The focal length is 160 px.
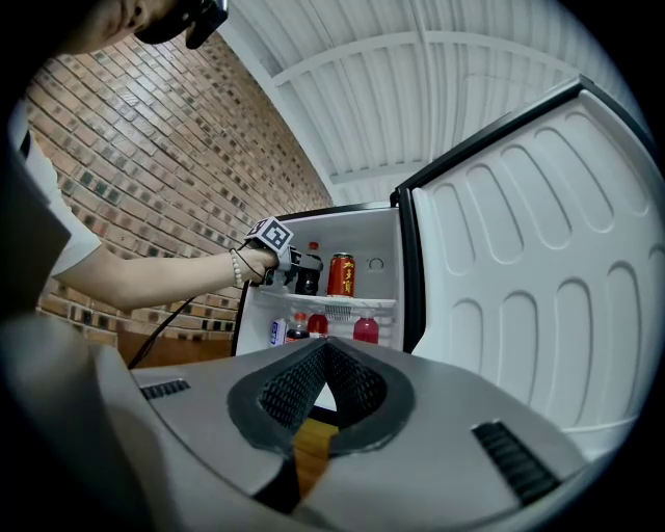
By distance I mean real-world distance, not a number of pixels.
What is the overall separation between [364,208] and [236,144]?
90.9 centimetres

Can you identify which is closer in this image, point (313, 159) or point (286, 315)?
point (286, 315)

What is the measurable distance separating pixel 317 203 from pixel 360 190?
0.966 m

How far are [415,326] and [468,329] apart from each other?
2.65 inches

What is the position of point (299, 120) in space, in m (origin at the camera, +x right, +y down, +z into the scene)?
(-0.326, -1.400, 1.197)

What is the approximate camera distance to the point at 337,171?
1957mm

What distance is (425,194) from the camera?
227 mm

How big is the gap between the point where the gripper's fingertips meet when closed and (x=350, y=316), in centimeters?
39.4

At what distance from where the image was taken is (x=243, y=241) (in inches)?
31.96

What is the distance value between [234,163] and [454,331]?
109.9 centimetres

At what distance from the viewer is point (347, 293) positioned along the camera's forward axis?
14.38 inches

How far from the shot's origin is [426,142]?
1341 millimetres

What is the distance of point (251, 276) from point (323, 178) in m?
1.710

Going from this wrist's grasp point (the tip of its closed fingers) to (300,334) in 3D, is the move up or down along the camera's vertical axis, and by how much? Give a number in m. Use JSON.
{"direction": "down", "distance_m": 0.121}

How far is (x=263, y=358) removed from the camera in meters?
0.076

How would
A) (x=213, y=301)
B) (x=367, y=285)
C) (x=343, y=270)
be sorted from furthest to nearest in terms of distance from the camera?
(x=213, y=301), (x=367, y=285), (x=343, y=270)

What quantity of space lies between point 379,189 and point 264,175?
5.729ft

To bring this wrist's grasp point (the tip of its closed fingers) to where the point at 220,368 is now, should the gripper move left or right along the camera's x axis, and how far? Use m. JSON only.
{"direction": "left", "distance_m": 0.049}

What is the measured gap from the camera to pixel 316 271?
41.6cm

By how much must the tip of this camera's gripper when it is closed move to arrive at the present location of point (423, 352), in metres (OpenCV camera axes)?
(0.108, 0.047, 0.042)

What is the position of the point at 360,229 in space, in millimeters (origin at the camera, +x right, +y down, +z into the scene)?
(71, -92, 408)

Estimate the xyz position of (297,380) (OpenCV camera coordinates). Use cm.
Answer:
(-1.9, 6.4, 7.3)

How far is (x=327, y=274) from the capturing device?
0.550 meters

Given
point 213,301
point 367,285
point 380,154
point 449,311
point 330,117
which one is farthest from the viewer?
point 380,154

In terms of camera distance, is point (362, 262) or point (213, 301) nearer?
point (362, 262)

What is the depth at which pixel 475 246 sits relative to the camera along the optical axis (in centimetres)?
15.3

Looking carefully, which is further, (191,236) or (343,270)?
(191,236)
